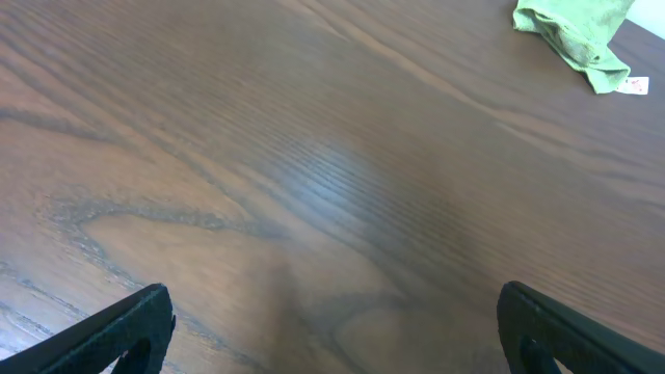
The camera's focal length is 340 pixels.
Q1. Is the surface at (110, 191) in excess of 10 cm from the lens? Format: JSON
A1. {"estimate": true}

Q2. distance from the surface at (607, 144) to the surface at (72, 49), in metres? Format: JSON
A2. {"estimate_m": 0.444}

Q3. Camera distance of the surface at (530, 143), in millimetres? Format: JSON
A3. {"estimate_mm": 289}

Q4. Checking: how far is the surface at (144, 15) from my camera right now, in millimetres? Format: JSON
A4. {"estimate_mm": 238}

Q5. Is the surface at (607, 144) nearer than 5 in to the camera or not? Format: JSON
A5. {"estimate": false}

